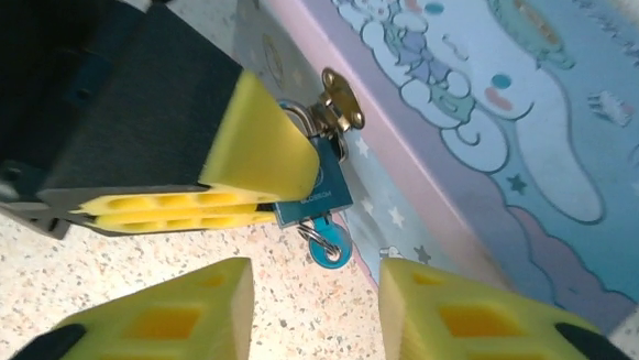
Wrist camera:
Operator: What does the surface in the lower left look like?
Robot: Pale with small brown and grey speckles
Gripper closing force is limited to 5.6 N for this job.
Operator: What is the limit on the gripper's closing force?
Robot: The gripper's closing force is limited to 5.6 N.
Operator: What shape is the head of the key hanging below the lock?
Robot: Rounded
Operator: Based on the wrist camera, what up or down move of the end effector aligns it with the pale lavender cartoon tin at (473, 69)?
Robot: Offset is 2.3 cm up.
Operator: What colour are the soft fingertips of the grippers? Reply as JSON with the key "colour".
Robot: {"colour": "yellow"}
